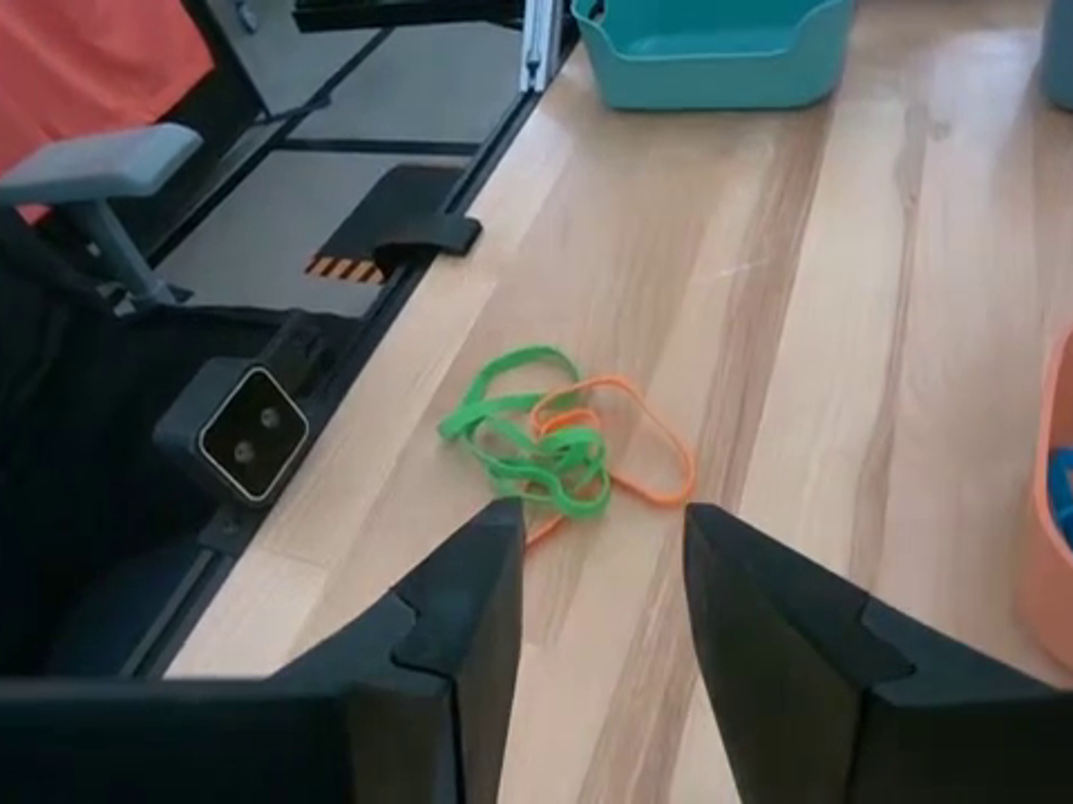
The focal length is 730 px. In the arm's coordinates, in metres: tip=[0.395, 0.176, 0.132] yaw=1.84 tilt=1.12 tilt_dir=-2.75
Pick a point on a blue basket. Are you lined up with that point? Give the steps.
Blue basket: pixel (689, 70)
Where the gripper would land, going straight down: (698, 782)
Gap right in the picture ≈ 0.050 m
Gap up in the picture ≈ 0.343 m
Picture right, in the arm's axes = (cos(yaw), sin(yaw)) = (cos(1.84), sin(1.84)) = (-0.266, 0.964)
Picture up, in the arm's axes = (-sin(yaw), cos(yaw)) = (-0.964, -0.266)
Move = gap right × picture right + gap up × picture up = 0.050 × (-0.266, 0.964) + 0.343 × (-0.964, -0.266) = (-0.344, -0.043) m
New position = tip + move = (0.395, 0.176) + (-0.344, -0.043) = (0.051, 0.133) m
Length of the move = √((-0.344)² + (-0.043)²) = 0.347 m
Lined up (within 0.02 m)? 0.347 ≥ 0.02, so no
